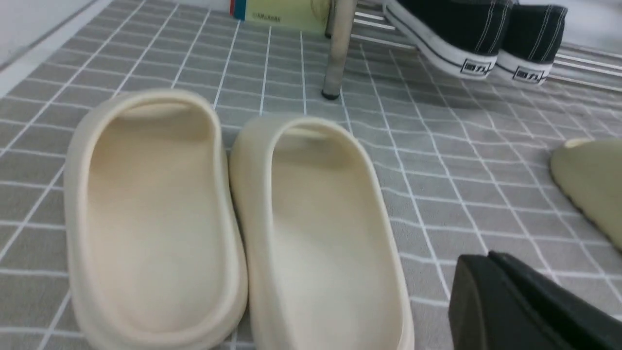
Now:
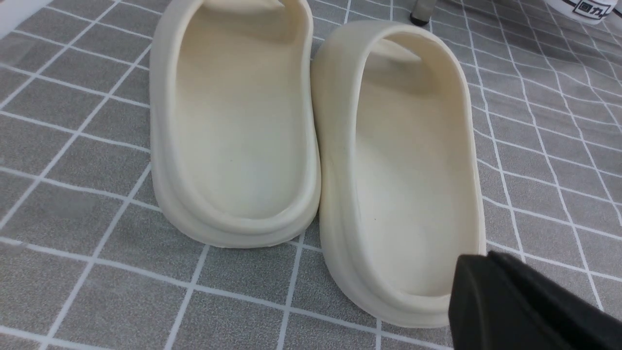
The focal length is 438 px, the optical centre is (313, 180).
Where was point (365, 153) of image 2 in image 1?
[289, 236]
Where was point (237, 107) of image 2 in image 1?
[157, 213]
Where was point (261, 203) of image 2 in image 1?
[187, 310]
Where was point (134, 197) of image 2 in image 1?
[55, 327]
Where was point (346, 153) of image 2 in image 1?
[265, 244]
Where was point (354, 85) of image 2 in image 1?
[264, 177]
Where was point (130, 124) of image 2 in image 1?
[47, 250]
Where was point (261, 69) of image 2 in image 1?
[177, 172]
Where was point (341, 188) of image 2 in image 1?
[264, 279]
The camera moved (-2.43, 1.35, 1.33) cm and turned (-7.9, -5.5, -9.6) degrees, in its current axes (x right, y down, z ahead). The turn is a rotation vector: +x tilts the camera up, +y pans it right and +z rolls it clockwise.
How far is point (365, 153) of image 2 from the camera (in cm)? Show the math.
Match in image 1: (289, 236)
Lens distortion: small
With the camera's turn undone = (289, 236) rotated by (7.9, 5.5, 9.6) degrees = (327, 174)
Parallax in x = 327 - 365 = -38 px
Pixels from centre = 327 - 313 = 14 px
Depth = (focal length * move right - pixels from centre * move ahead) / parallax = (438 * (-2.43) - 14 * 1.33) / (-38) = (-1064.34 - 18.62) / (-38) = -1082.96 / (-38) = 28.5 cm
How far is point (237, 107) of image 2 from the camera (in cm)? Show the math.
Match in image 1: (157, 213)
Lens distortion: small
With the camera's turn undone = (157, 213) rotated by (7.9, 5.5, 9.6) degrees = (204, 130)
Parallax in x = 204 - 237 = -33 px
Pixels from centre = 204 - 313 = -109 px
Depth = (focal length * move right - pixels from centre * move ahead) / parallax = (438 * (-2.43) - (-109) * 1.33) / (-33) = (-1064.34 - (-144.97)) / (-33) = -919.37 / (-33) = 27.9 cm
